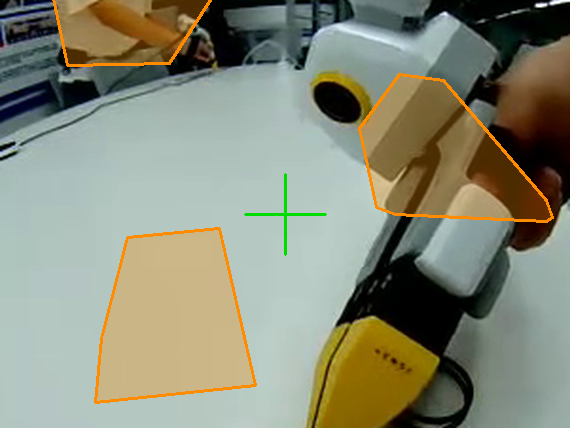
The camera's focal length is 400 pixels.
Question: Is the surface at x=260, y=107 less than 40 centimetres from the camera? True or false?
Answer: False.

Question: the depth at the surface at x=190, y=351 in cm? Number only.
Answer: 19.1

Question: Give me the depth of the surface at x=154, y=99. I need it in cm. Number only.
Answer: 96.3

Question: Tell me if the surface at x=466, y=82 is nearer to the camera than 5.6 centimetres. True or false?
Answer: False.

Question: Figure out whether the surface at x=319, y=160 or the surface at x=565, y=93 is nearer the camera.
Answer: surface at x=565, y=93

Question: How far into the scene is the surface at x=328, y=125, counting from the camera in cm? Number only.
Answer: 17.9

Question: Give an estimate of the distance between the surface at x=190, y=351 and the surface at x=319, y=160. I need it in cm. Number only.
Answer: 30.0

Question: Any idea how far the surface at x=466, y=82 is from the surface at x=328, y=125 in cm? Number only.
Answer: 6.5

